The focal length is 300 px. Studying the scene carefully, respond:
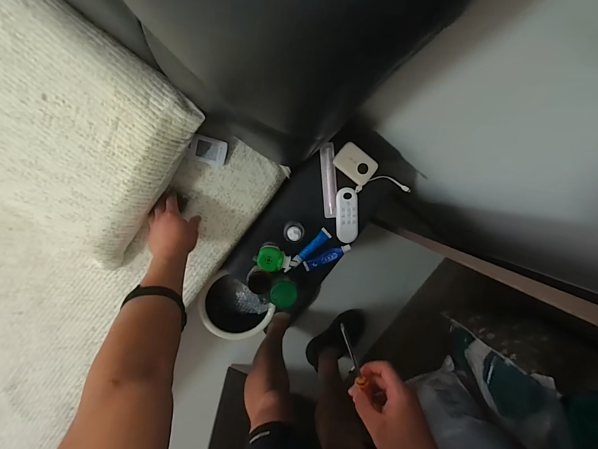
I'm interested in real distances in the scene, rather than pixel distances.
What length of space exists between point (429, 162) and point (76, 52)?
30.80 inches

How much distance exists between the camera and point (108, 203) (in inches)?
21.17

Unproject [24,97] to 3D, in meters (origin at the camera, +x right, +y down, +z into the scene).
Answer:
(-0.449, -0.208, 0.497)

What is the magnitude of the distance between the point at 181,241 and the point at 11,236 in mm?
405

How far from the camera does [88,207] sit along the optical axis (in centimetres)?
54.1

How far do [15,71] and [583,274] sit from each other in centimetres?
118.9

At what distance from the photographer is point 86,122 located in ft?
1.65

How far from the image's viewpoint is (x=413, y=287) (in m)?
1.27

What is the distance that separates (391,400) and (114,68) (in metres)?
0.63

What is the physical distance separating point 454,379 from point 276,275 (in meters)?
0.97

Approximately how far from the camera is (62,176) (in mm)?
532

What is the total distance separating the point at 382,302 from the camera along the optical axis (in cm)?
128.5

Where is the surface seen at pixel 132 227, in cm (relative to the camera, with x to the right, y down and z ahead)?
(-31.9, 0.6, 58.3)

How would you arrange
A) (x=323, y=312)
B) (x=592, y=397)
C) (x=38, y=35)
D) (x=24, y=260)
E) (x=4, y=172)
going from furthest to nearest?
(x=323, y=312) > (x=592, y=397) > (x=24, y=260) > (x=4, y=172) > (x=38, y=35)

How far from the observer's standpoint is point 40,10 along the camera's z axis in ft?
1.51

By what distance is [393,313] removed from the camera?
1.29 meters

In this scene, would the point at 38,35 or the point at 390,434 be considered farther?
the point at 38,35

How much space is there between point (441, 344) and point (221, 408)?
0.88 m

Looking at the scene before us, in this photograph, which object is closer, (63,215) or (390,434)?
(390,434)

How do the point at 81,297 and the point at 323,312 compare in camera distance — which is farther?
the point at 323,312

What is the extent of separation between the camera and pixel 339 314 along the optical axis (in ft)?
4.17

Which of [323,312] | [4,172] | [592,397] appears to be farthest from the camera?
[323,312]

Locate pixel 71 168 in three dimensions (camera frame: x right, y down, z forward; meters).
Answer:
(-0.392, -0.096, 0.523)
